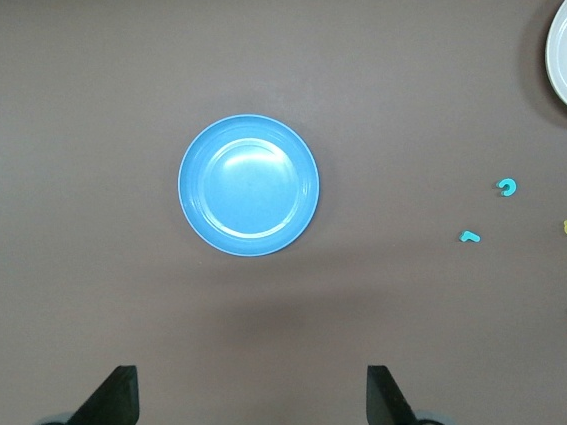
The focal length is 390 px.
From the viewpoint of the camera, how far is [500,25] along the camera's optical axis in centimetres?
53.8

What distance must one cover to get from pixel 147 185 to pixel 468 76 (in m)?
0.481

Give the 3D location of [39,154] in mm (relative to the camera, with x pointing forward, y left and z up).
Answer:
(566, 360, 86)

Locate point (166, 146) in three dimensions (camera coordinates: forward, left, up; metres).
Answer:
(0.562, 0.169, 0.095)

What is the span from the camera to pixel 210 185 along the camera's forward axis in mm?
560

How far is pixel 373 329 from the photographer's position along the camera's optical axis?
1.912 feet

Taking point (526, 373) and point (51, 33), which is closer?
point (51, 33)

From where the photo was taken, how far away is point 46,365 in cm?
59.9

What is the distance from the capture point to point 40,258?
58.2cm

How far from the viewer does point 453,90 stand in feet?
1.798

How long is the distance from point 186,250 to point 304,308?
0.648 feet

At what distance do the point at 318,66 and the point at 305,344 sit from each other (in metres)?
0.408

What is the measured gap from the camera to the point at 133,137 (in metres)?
0.562

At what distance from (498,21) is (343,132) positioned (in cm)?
25.5

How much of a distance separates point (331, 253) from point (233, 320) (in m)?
0.181

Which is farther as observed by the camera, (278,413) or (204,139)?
(278,413)

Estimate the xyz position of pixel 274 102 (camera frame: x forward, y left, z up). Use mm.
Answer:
(554, 13, 155)

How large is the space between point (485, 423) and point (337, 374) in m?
0.247

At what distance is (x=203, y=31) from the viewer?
545 mm

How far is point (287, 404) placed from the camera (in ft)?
1.960
